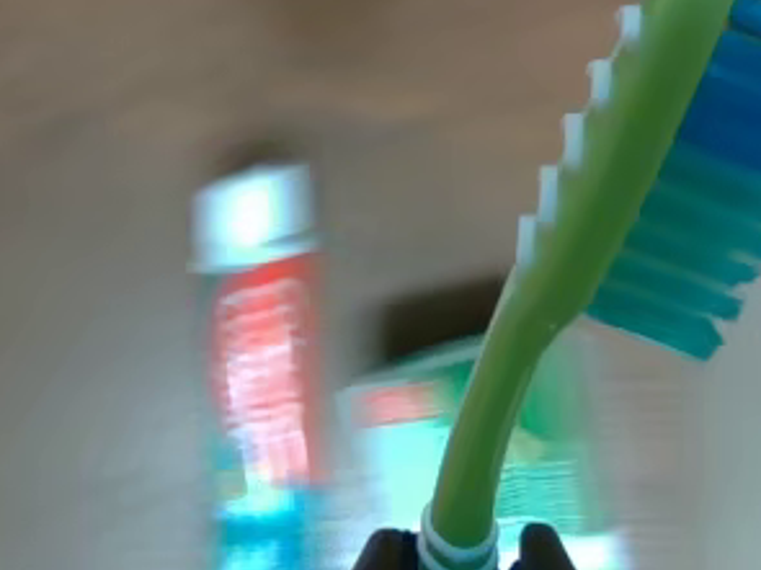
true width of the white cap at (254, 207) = 3 cm
